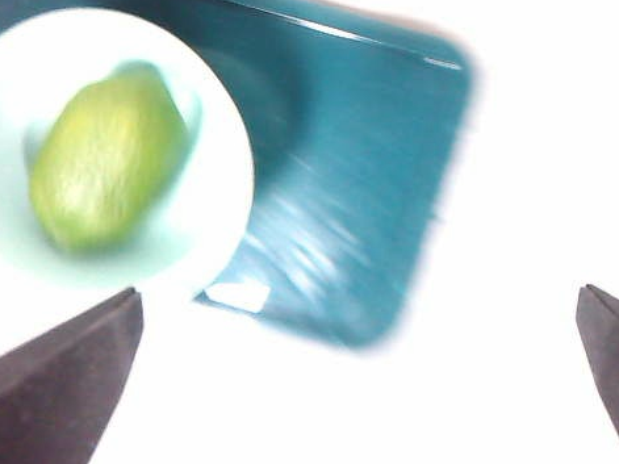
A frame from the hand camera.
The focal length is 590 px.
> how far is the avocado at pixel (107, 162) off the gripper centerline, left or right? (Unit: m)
Maybe 0.100 metres left.
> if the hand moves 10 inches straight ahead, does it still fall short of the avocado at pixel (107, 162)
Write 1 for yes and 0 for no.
0
